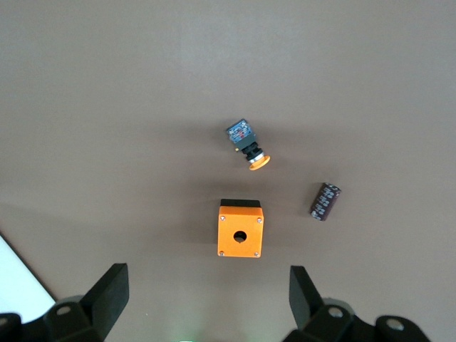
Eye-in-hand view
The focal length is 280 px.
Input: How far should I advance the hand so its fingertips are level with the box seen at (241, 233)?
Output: 0.299 meters
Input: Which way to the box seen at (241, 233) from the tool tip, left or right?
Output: right
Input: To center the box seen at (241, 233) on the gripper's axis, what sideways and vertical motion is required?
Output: right: 0.034 meters, down: 0.080 meters
